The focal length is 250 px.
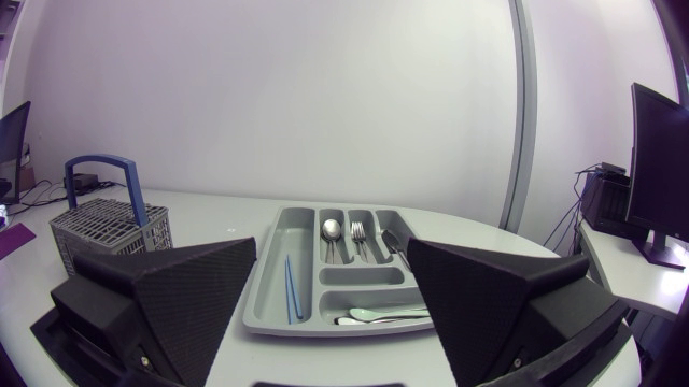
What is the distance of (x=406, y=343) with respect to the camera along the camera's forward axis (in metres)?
0.25

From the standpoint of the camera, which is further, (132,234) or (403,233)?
(403,233)

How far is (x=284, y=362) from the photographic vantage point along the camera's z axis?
0.21 meters

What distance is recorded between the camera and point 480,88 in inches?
28.73

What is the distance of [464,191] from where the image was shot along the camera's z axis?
823mm

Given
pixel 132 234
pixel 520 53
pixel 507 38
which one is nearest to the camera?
pixel 132 234

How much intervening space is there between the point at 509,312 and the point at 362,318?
0.29 metres

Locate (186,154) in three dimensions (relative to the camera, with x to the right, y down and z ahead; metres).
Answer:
(-0.540, -0.099, 0.776)

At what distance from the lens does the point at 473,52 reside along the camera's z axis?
696mm

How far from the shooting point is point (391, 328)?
0.795 ft

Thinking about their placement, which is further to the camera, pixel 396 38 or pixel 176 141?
pixel 176 141

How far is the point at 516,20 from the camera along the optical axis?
451mm

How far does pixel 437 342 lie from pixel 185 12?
117.1cm

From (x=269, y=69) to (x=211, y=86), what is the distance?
0.22m

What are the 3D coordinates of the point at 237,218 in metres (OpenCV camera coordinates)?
(-0.260, 0.101, 0.615)

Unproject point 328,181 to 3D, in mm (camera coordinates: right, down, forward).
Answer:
(-19, 0, 806)

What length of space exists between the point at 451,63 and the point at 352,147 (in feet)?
1.53

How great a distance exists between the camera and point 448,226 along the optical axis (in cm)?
62.6

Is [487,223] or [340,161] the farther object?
[487,223]

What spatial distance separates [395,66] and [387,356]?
0.77 meters

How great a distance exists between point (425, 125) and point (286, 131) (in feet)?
1.50

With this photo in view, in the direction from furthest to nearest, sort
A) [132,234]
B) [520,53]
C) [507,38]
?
[507,38] > [520,53] > [132,234]

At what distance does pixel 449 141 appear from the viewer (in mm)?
778
